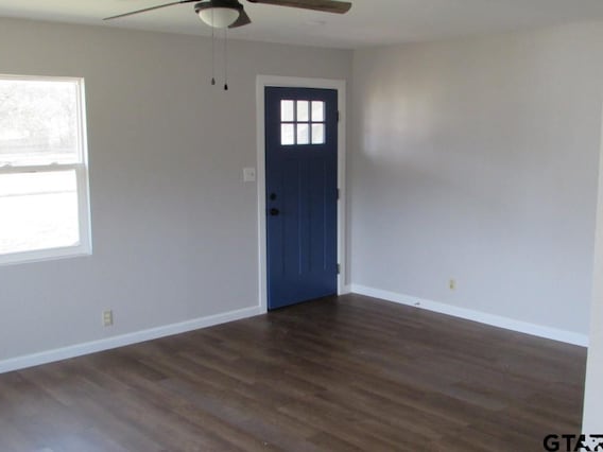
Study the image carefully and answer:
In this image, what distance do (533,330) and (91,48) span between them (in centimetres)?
406

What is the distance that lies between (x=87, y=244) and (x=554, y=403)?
11.2ft

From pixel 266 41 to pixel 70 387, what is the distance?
10.7 feet

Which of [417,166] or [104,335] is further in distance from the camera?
[417,166]

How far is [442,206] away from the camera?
5844 millimetres

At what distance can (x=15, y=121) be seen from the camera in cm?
449

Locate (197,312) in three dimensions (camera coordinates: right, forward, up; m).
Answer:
(-0.88, 5.53, -0.74)

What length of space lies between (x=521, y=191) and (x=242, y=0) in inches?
110

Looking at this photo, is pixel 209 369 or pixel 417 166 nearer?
pixel 209 369

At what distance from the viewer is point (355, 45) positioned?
5.98 meters

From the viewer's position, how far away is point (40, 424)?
372cm

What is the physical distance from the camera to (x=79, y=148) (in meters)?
4.79

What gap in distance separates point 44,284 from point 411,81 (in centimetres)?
358

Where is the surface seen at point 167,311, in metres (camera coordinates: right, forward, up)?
(-1.10, 5.34, -0.70)

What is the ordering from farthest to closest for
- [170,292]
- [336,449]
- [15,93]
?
1. [170,292]
2. [15,93]
3. [336,449]

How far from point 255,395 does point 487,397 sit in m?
1.46

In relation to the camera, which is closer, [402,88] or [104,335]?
[104,335]

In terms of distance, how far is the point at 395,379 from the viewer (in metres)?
4.38

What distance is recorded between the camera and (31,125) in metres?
4.57

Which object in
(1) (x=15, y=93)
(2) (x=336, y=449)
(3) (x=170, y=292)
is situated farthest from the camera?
(3) (x=170, y=292)

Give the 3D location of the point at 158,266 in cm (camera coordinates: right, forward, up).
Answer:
(-115, 524, -33)

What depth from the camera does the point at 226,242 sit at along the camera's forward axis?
5672 millimetres

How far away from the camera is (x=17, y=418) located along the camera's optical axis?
380cm
